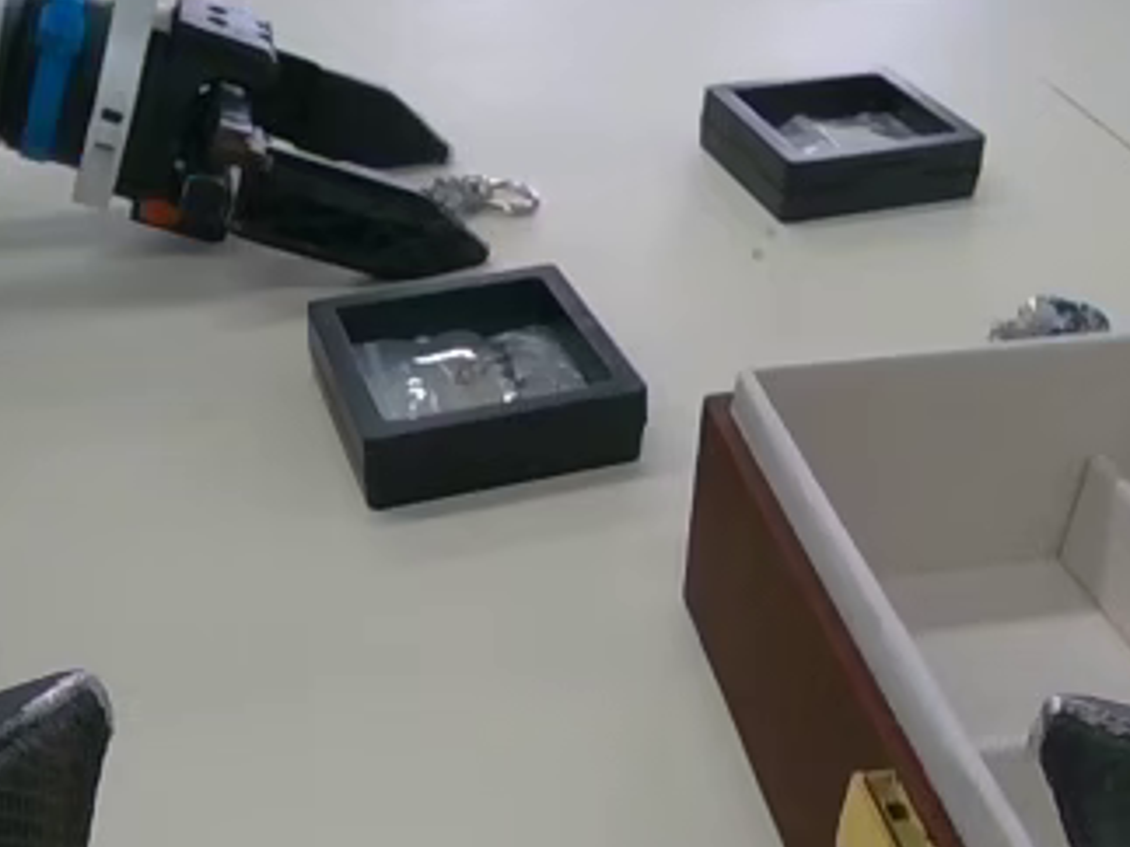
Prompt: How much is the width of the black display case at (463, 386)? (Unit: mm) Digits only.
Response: 72

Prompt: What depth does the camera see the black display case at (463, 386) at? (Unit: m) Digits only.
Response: 0.345

